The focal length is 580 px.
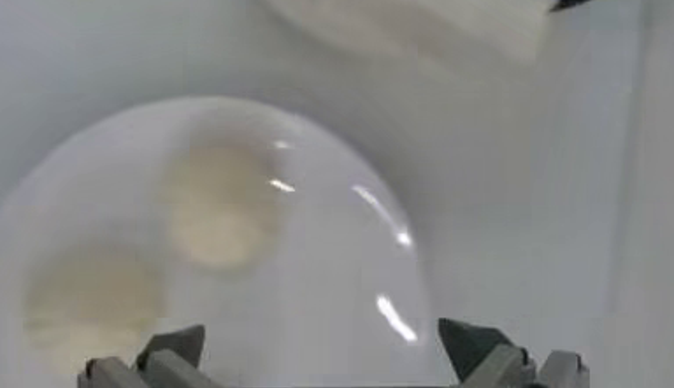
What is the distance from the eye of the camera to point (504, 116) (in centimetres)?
49.9

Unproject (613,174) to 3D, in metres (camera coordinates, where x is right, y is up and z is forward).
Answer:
(0.252, 0.017, 0.546)

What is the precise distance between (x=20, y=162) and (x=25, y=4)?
0.100 metres

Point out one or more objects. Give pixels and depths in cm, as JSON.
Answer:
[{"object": "plate", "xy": [322, 264], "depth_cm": 42.5}]

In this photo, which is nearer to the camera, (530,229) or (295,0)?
(295,0)

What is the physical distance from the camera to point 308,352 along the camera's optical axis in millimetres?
421

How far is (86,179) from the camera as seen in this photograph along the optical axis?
1.146 feet

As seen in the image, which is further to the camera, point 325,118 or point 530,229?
point 530,229

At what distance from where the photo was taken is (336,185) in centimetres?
41.6

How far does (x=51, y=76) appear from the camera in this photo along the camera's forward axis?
0.359m

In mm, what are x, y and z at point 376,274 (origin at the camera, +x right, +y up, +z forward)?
(28, -60, 433)

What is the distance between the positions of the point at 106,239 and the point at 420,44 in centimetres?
22.7

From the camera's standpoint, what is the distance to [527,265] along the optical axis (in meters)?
0.506

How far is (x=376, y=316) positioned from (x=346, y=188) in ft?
0.328

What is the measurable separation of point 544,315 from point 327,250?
0.712 feet

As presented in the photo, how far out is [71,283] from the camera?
1.157ft

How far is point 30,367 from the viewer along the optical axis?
0.341 m

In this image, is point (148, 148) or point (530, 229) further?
point (530, 229)
